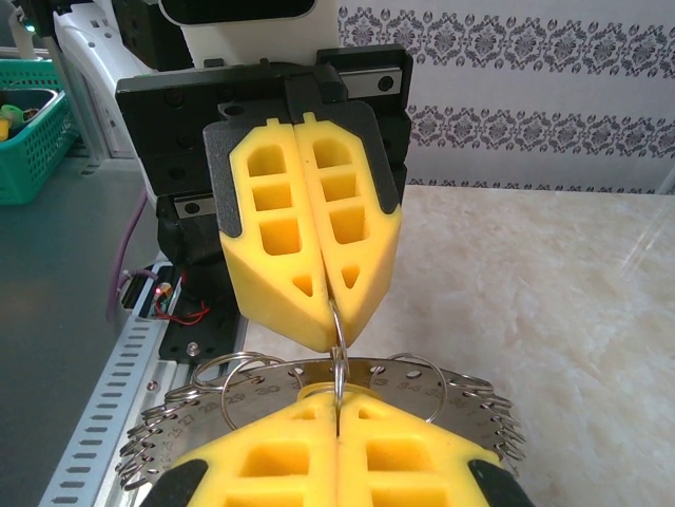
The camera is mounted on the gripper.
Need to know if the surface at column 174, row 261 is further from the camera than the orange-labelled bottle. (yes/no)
can't see any orange-labelled bottle

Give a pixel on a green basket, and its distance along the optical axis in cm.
column 32, row 127, 54.6 centimeters

